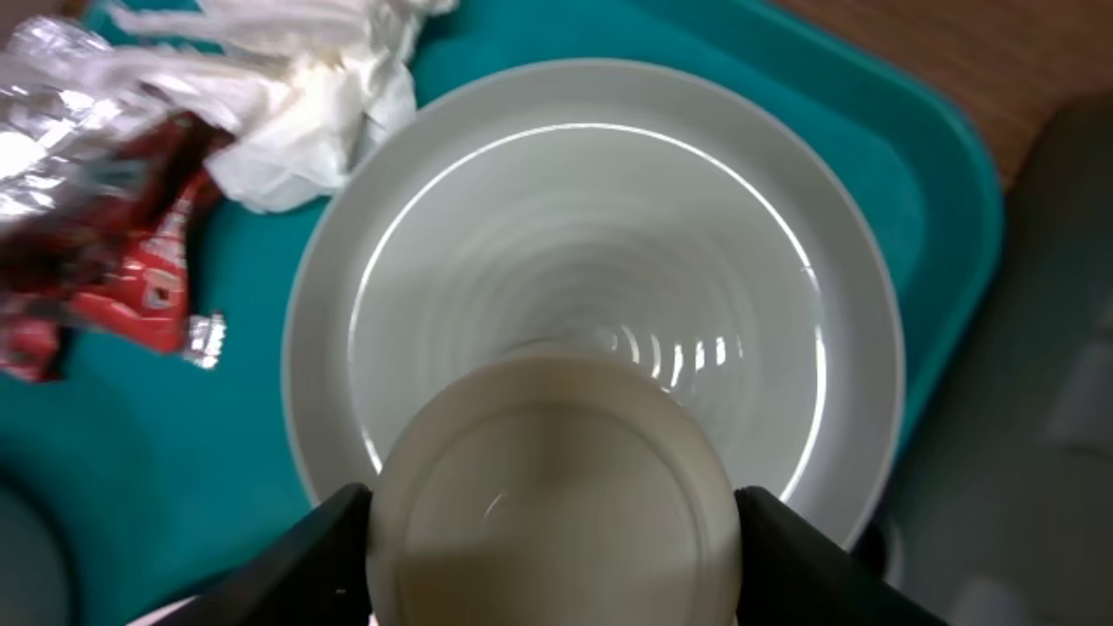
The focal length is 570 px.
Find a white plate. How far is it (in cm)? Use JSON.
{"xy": [593, 211], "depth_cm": 19.0}
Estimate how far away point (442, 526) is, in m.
0.08
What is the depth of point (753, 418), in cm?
18.5
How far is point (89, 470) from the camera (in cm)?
19.2
